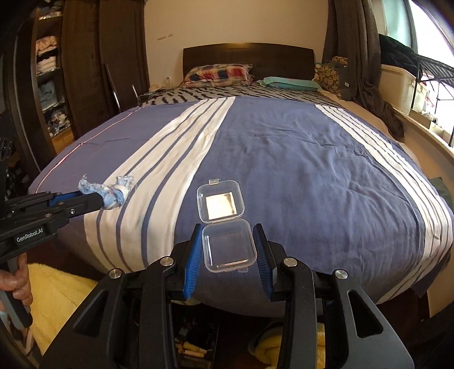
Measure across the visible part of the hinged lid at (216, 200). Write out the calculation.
Actual size ≈ 3.7 cm
Edge pixels: (197, 204), (241, 195)
Apparent size = √((241 − 197)² + (204 − 195)²) = 45 px
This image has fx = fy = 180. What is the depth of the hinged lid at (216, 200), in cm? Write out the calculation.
Depth = focal length × actual size / apparent size = 180 × 3.7 / 45 = 14.8 cm
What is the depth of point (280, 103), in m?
0.750
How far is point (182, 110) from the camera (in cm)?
71.9
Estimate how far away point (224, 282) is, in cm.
19.3
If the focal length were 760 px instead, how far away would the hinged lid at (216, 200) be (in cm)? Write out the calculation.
Depth = focal length × actual size / apparent size = 760 × 3.7 / 45 = 62.5 cm
